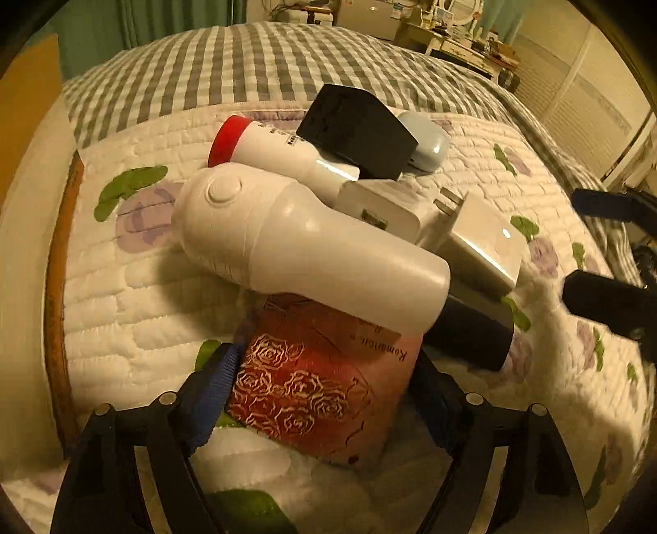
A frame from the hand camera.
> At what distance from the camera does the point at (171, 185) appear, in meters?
0.116m
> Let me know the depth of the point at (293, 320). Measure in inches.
3.8in
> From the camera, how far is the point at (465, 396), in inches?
2.8in
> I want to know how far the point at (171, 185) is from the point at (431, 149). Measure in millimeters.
172mm
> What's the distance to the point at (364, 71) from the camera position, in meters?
0.176m
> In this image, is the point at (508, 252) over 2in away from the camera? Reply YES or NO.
YES
